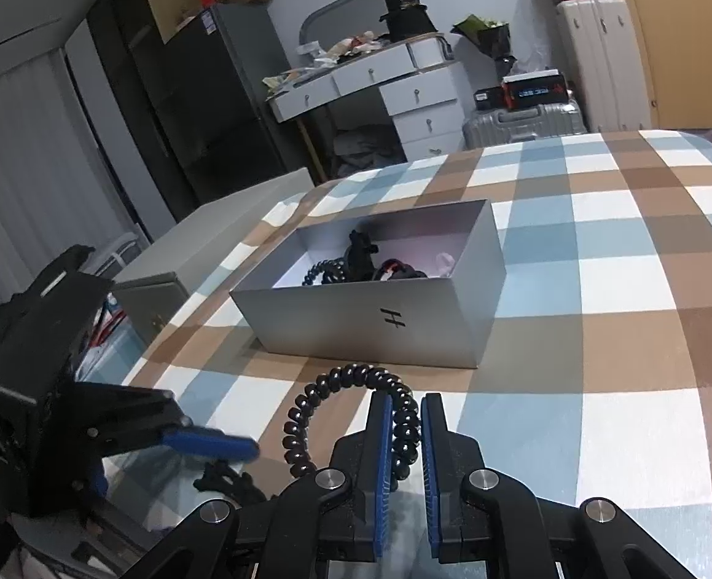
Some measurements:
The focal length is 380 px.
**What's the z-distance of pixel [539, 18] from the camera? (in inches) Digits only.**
55.6

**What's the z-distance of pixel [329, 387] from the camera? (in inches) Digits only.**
5.6

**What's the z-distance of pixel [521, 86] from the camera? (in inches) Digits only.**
45.2

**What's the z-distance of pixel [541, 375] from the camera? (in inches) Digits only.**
7.2

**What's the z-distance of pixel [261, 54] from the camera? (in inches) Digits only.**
74.3

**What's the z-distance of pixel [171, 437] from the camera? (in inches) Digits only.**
7.6

